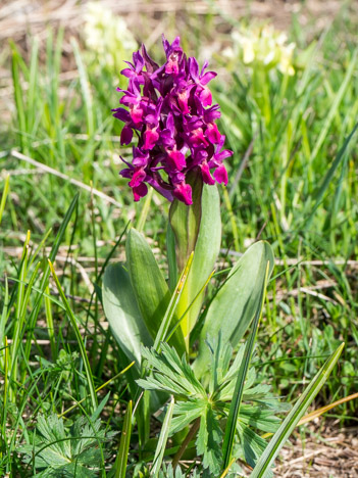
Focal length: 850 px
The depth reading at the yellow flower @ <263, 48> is 633 millimeters.
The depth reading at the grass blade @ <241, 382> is 319 millimeters.
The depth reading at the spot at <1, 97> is 800 millimeters.
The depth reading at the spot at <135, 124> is 341 millimeters.
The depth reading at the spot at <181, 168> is 340 millimeters.
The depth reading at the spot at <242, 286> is 380 millimeters.
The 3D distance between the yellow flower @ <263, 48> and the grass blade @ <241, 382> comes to 372 millimeters.
